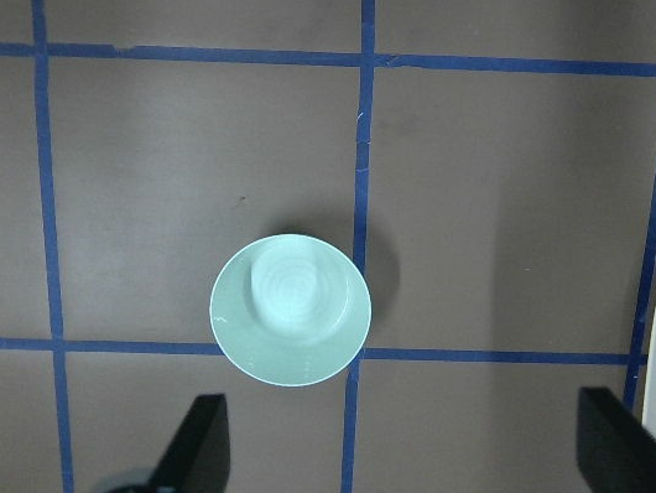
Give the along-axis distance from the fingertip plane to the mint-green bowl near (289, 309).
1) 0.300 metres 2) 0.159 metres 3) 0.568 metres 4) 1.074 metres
1
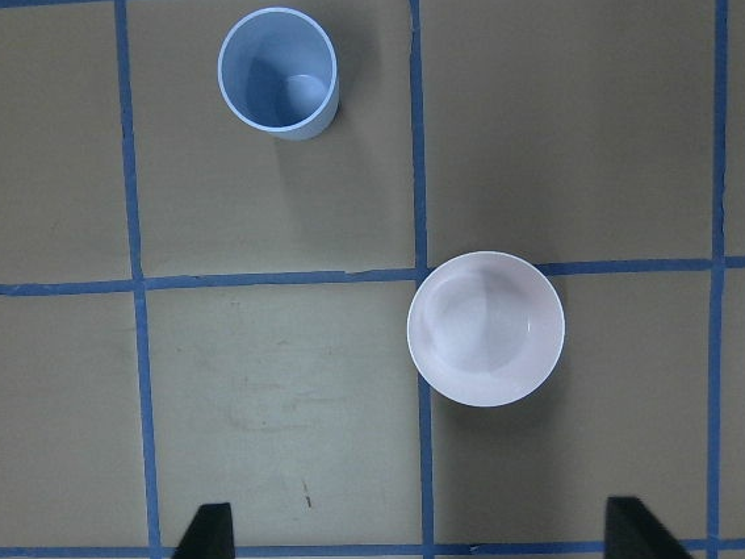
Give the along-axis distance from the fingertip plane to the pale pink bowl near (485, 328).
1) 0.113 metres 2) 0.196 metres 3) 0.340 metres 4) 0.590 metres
3
